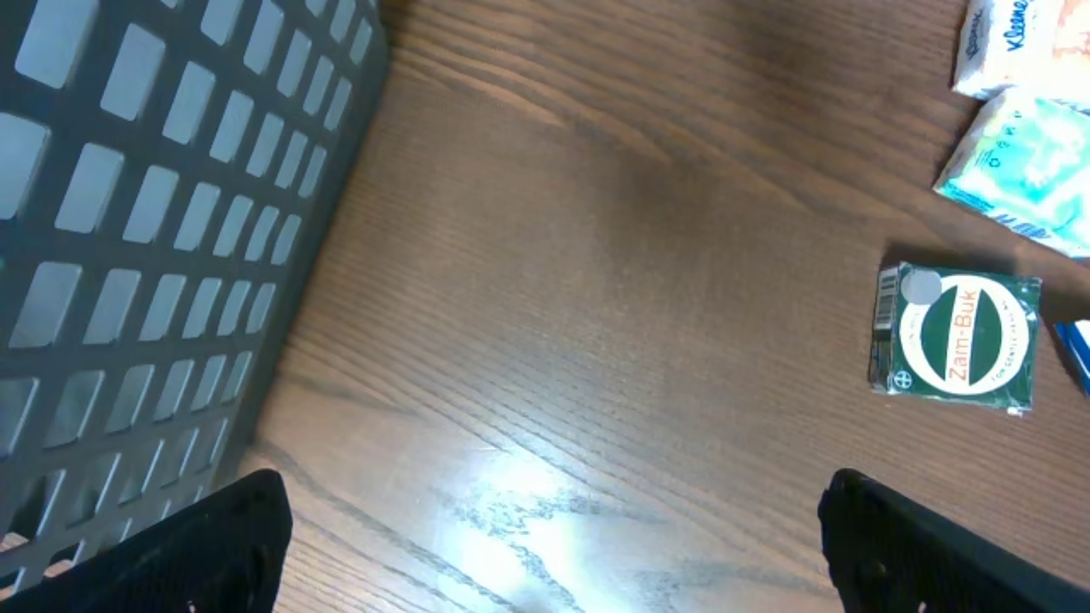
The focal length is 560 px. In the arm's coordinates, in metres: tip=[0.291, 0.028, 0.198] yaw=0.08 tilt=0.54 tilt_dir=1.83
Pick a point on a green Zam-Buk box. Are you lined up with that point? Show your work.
Green Zam-Buk box: at (956, 315)
Going straight down, the gripper lands at: (586, 400)
Error right in the image ≈ 0.173 m
Error up in the image ≈ 0.045 m
Image right, in the arm's axes = (cos(yaw), sin(yaw)) = (cos(0.08), sin(0.08)) = (0.997, 0.080)
Image up, in the arm's axes = (-sin(yaw), cos(yaw)) = (-0.080, 0.997)
Move = error right × image right + error up × image up = 0.173 × (0.997, 0.080) + 0.045 × (-0.080, 0.997) = (0.169, 0.059) m
New position = tip + move = (0.291, 0.028) + (0.169, 0.059) = (0.460, 0.087) m
Distance to move = √(0.169² + 0.059²) = 0.179 m
Lined up (within 0.02 m)? 0.179 ≥ 0.02, so no
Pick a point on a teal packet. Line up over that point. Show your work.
Teal packet: at (1015, 172)
Going straight down, the gripper lands at: (586, 400)
Error right in the image ≈ 0.198 m
Error up in the image ≈ 0.110 m
Image right, in the arm's axes = (cos(yaw), sin(yaw)) = (cos(0.08), sin(0.08)) = (0.997, 0.080)
Image up, in the arm's axes = (-sin(yaw), cos(yaw)) = (-0.080, 0.997)
Move = error right × image right + error up × image up = 0.198 × (0.997, 0.080) + 0.110 × (-0.080, 0.997) = (0.189, 0.126) m
New position = tip + move = (0.291, 0.028) + (0.189, 0.126) = (0.480, 0.154) m
Distance to move = √(0.189² + 0.126²) = 0.227 m
Lined up before the move (within 0.02 m)? 0.227 ≥ 0.02, so no
